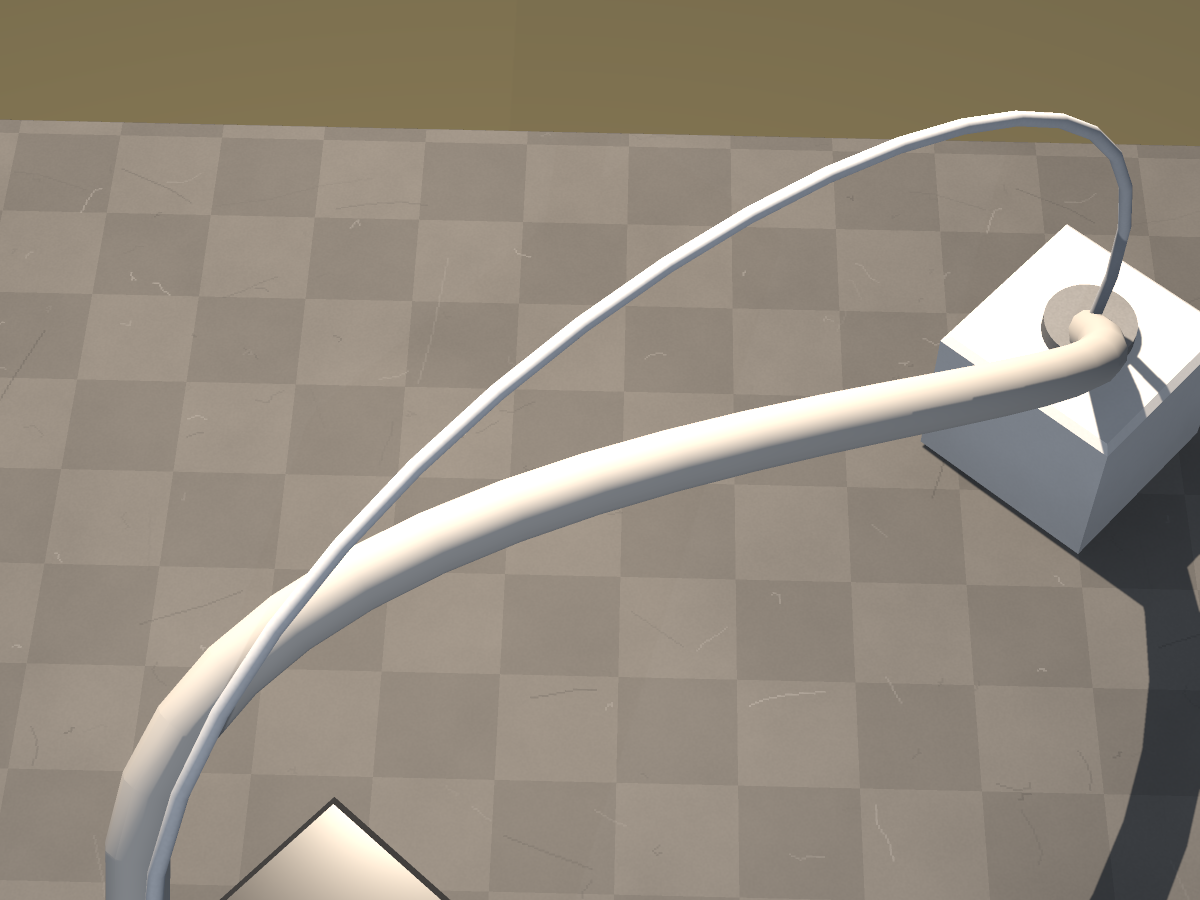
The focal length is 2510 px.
Prompt: The spot at pixel x=672, y=483 vs the spot at pixel x=857, y=621, which is nearer the lens?
Response: the spot at pixel x=672, y=483

Prompt: At what distance from the camera does the spot at pixel x=1169, y=334 appear?
Response: 27 inches

Prompt: If you measured straight from the spot at pixel x=672, y=483 to the spot at pixel x=1169, y=334 with a ruler, what would you get?
Response: 9 inches

